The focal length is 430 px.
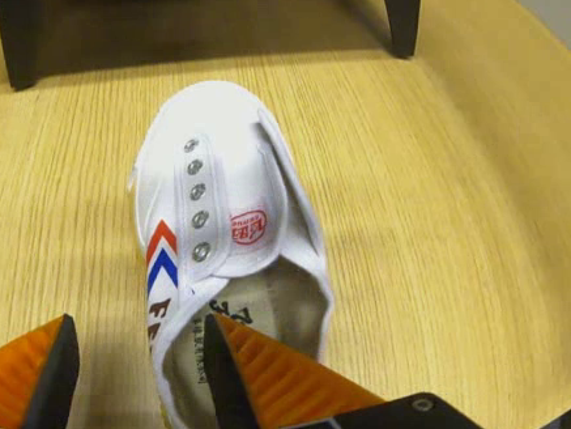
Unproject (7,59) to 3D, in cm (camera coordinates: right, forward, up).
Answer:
(-19.9, 24.4, 12.9)

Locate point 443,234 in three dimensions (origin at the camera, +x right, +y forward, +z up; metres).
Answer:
(0.106, 0.271, -0.018)

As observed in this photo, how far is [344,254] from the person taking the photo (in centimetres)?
25.4

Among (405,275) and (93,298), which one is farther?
(405,275)

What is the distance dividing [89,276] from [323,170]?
16.3 centimetres

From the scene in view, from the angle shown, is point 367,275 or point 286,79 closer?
point 367,275

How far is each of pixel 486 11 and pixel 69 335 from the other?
1.858ft

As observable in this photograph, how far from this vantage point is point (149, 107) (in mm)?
281

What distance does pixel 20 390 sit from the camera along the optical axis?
0.09 meters

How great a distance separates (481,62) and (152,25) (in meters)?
0.33

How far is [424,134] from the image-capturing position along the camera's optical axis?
0.31 m

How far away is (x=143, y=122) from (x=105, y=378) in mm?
191

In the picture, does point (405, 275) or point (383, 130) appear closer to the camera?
point (405, 275)

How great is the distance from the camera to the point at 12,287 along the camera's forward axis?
0.20 meters

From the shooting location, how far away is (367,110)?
0.31 meters

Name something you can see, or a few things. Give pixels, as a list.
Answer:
- white shoe (225, 225)

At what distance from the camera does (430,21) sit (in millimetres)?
398

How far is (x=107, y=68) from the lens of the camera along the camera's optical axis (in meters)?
0.29
